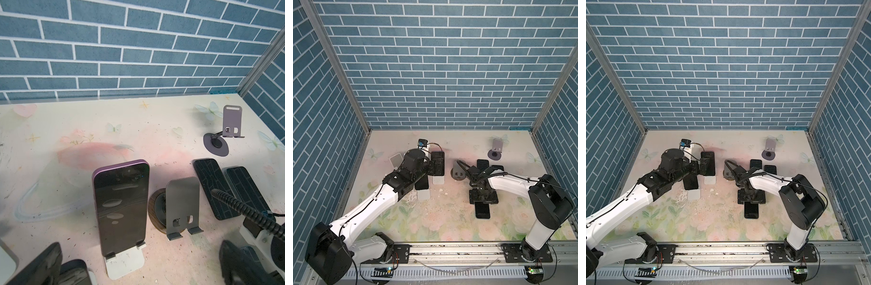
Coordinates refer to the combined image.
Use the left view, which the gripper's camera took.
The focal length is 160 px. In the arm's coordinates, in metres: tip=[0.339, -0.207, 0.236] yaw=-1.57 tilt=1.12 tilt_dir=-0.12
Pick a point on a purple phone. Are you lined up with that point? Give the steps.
Purple phone: pixel (122, 205)
Spot straight below the gripper: (110, 266)
Offset right in the picture ≈ 0.000 m
Offset up in the picture ≈ 0.055 m
Picture right, in the arm's axes = (cos(yaw), sin(yaw)) = (cos(-1.57), sin(-1.57)) = (0.001, -1.000)
Picture up, in the arm's axes = (-sin(yaw), cos(yaw)) = (1.000, 0.001)
Move = offset right × picture right + offset up × picture up = 0.000 × (0.001, -1.000) + 0.055 × (1.000, 0.001) = (0.055, 0.000) m
Target = tip + move = (0.339, -0.207) + (0.055, 0.000) = (0.394, -0.207) m
Length of the move = √(0.055² + 0.000²) = 0.055 m
Lined up (within 0.02 m)? 0.055 ≥ 0.02, so no
